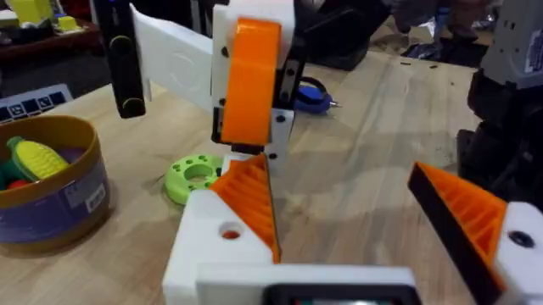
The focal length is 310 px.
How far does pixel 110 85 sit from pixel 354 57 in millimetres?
569

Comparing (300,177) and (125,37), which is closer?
(125,37)

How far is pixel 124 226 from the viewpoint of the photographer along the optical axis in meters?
0.364

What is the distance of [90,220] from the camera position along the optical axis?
0.343 metres

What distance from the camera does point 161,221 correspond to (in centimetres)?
37.2

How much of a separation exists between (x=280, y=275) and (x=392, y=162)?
0.424 meters

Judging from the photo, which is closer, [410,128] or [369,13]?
[369,13]

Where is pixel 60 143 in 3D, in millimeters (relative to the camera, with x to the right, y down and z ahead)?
(-261, -15, 387)

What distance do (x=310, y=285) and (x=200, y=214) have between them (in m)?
0.057

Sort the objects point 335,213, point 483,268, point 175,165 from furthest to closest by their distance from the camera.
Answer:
point 175,165 → point 335,213 → point 483,268

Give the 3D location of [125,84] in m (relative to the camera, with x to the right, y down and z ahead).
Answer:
(-0.140, -0.070, 0.303)

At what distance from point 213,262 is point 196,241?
14 mm

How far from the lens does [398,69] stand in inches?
31.85

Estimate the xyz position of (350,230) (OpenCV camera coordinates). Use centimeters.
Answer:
(9.8, 8.9, 36.9)

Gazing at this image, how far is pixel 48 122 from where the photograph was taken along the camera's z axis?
0.375 metres

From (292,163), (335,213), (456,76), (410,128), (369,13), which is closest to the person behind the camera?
(369,13)

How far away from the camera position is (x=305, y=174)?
45.2cm

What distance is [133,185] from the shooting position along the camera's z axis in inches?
16.55

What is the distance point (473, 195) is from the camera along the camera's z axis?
0.549 feet

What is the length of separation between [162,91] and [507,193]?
0.628m

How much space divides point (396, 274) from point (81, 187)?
0.316 m

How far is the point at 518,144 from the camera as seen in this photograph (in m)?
0.374

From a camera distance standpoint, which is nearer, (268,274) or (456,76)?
(268,274)
